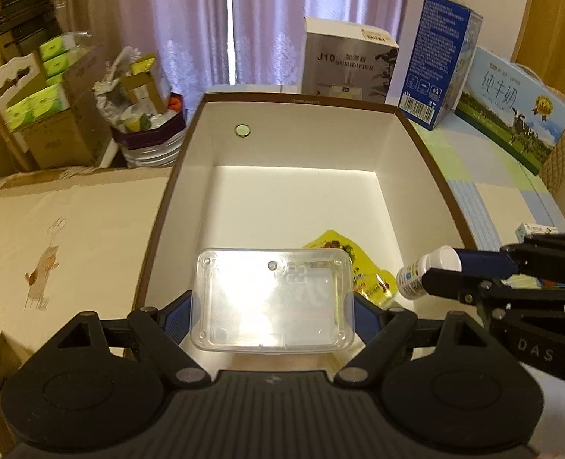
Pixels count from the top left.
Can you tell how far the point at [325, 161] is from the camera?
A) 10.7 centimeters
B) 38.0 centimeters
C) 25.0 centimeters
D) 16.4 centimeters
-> B
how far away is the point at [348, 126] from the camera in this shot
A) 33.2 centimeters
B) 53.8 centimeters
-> A
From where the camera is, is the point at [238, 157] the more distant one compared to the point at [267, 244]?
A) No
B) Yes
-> B
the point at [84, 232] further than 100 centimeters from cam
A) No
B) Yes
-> A
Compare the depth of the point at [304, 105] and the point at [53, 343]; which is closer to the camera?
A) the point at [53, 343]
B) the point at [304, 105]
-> A
